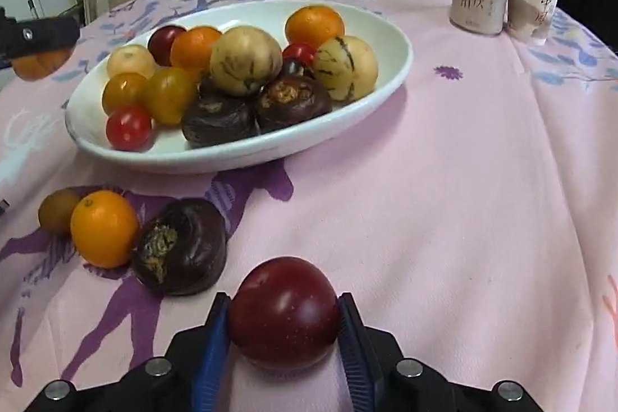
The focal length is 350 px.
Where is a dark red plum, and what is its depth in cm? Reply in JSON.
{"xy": [283, 318], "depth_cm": 10.3}
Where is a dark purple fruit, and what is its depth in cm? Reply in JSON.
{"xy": [179, 248], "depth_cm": 13.9}
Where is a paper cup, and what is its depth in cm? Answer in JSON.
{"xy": [533, 4], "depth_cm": 25.3}
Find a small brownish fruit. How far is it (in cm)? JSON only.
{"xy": [59, 211], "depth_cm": 16.5}
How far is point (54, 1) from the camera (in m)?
0.987
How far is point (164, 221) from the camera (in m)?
0.149
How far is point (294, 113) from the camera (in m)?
0.171
